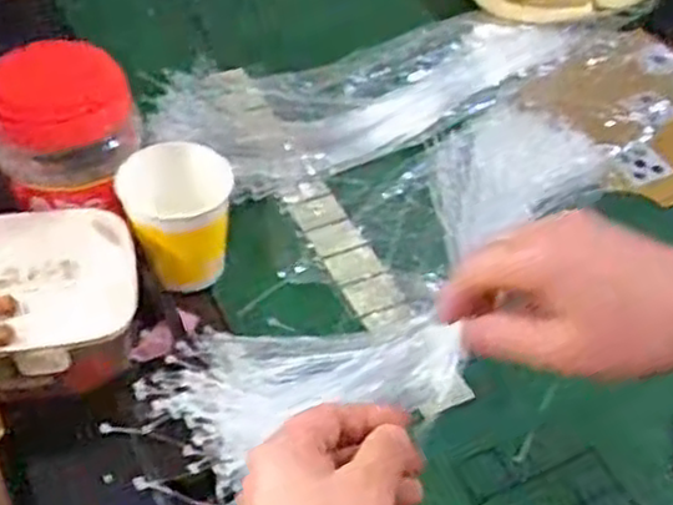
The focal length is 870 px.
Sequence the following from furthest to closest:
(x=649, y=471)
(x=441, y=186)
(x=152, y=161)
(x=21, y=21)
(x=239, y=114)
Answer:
(x=21, y=21), (x=239, y=114), (x=441, y=186), (x=152, y=161), (x=649, y=471)

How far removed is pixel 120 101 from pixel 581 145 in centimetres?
36.6

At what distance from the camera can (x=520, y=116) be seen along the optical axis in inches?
29.26

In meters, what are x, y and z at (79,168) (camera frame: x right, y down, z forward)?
(-0.174, -0.056, 0.609)

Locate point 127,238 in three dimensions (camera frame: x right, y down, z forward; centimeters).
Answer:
(-13.1, -0.8, 56.1)

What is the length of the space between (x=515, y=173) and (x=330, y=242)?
0.151 meters

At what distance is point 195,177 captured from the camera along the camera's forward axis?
59.1 centimetres

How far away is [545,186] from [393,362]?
198 millimetres

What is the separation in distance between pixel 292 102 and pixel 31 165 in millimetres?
236

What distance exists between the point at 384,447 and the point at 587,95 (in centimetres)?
49.7

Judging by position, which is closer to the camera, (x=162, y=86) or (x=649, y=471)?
(x=649, y=471)

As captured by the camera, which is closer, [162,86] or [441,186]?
[441,186]

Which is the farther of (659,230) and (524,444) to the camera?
(659,230)

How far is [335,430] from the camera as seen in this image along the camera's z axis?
15.24 inches

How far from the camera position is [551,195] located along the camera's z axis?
0.639 meters

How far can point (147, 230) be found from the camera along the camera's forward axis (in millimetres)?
570

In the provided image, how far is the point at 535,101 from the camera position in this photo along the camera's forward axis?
751mm

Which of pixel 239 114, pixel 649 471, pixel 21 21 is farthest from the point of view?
pixel 21 21

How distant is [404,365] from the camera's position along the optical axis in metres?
0.545

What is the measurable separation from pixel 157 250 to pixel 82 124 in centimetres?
9.4

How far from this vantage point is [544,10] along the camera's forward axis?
0.821m

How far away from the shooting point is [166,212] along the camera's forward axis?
22.56 inches

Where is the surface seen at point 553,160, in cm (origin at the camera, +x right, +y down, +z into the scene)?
(17.3, -7.3, 68.8)
